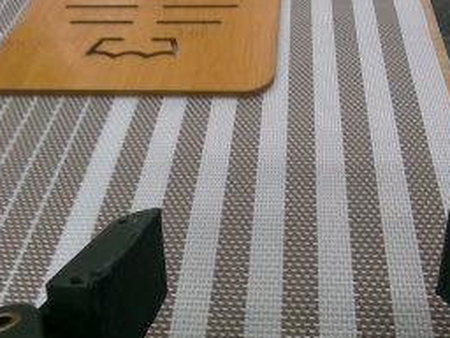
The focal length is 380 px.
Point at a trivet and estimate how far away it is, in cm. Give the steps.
Position in the image: (137, 44)
Opposite edges: (2, 44), (275, 44)
Apparent size = 275 - 2 = 273 px
Real size ~ 13.9 cm
Depth = focal length * real size / apparent size = 380 * 13.9 / 273 = 19.3 cm
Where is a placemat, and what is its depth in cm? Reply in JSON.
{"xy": [296, 173], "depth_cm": 14.7}
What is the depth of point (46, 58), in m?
0.19
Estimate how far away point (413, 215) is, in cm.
13.5
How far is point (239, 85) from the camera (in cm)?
17.1
